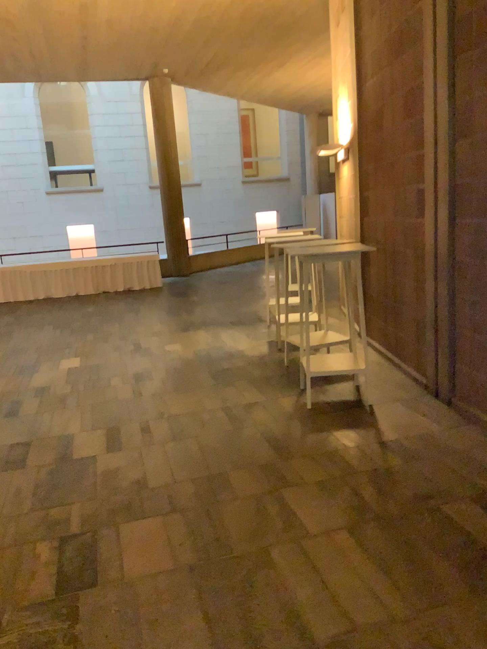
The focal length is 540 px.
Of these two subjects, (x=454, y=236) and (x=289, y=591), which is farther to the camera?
(x=454, y=236)

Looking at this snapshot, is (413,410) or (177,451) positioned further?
(413,410)

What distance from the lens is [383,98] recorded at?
4.73 meters

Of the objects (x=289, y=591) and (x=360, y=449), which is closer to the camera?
(x=289, y=591)

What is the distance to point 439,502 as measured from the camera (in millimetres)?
2664

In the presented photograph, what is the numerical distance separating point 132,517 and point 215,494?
1.49 feet

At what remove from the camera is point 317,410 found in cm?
398

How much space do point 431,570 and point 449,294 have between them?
2.09 m

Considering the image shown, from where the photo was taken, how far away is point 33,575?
2.34 metres

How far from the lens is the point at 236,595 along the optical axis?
213 cm

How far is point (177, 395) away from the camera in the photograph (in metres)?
4.56

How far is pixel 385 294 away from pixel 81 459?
3.03m

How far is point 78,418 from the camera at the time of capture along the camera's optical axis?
13.7 ft

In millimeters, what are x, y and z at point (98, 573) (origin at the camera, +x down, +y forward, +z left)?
(1107, 2330, 621)

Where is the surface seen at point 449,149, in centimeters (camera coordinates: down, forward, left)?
(-112, 360, -138)

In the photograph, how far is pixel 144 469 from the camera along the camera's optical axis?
3254 millimetres

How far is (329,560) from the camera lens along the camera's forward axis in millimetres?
2293

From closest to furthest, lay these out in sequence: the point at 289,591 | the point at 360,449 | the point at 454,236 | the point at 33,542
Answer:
the point at 289,591, the point at 33,542, the point at 360,449, the point at 454,236

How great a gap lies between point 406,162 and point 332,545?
3.10 meters

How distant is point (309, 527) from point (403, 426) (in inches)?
52.0

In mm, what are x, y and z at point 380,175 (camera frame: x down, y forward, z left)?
(-1302, 4918, -1262)

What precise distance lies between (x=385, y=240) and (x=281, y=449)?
7.73 ft

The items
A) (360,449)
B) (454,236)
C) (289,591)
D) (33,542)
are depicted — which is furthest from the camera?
(454,236)
